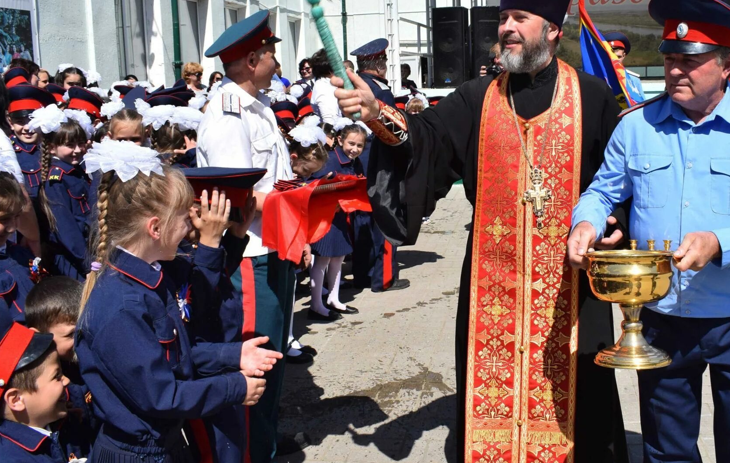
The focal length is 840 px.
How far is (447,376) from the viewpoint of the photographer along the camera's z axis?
5.55m

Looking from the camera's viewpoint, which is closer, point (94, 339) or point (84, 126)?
point (94, 339)

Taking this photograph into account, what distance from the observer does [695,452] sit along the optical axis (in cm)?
299

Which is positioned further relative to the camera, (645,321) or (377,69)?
(377,69)

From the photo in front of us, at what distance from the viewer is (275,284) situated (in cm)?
395

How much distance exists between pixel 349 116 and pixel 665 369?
1457 millimetres

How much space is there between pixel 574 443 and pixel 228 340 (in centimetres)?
148

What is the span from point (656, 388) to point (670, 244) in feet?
1.75

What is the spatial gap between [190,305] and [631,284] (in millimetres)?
1608

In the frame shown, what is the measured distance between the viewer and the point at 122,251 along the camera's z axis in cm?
272

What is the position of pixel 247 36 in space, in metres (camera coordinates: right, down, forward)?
(-0.54, -0.90, 3.89)

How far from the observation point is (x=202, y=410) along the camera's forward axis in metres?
2.65

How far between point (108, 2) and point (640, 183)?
1189 cm

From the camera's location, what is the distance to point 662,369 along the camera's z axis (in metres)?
2.97

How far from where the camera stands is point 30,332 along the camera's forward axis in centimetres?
286

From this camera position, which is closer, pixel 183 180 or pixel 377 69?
pixel 183 180

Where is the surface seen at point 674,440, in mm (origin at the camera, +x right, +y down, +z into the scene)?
(1097, 741, 2960)

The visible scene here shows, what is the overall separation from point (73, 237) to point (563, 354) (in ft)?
9.48

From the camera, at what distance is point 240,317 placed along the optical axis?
336cm

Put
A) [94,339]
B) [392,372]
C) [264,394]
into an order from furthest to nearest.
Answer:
[392,372]
[264,394]
[94,339]

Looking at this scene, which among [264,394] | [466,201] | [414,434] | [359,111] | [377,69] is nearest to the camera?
[359,111]

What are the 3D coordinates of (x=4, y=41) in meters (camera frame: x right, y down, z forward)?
(-4.63, -2.44, 10.93)

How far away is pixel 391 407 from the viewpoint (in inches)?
199
